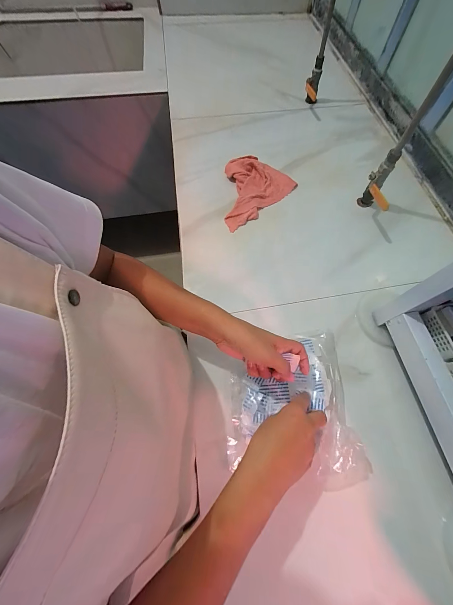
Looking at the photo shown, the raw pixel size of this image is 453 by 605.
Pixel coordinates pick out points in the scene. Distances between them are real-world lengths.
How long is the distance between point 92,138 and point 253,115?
1.930ft

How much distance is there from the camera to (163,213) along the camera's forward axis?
1.206 m

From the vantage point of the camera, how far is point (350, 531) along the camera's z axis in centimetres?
35.5

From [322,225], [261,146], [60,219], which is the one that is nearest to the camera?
[60,219]

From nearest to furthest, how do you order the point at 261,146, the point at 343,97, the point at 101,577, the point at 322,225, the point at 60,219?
1. the point at 101,577
2. the point at 60,219
3. the point at 322,225
4. the point at 261,146
5. the point at 343,97

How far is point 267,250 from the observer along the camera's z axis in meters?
0.518

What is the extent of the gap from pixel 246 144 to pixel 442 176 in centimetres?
50.4

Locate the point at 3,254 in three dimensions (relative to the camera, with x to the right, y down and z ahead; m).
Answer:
(-0.144, -0.034, 0.172)

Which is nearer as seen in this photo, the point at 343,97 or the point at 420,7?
the point at 420,7

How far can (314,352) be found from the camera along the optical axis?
0.430m

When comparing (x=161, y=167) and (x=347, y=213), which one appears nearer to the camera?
(x=347, y=213)

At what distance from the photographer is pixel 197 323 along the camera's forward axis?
1.123 feet

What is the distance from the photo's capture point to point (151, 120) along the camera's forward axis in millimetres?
790

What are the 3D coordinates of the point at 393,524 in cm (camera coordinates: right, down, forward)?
(22.8, 29.3, 35.0)

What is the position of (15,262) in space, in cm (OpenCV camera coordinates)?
(-14.0, -2.9, 17.7)

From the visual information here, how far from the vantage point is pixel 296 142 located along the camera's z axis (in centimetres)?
64.2

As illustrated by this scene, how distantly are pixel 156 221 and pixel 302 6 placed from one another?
4.085 feet

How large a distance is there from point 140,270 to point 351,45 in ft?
3.883

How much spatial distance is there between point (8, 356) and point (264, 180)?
0.576m

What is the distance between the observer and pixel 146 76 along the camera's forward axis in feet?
2.536

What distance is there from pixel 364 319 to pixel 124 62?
1392 mm

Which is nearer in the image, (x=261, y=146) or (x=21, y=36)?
(x=261, y=146)

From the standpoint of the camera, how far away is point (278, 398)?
40.3cm
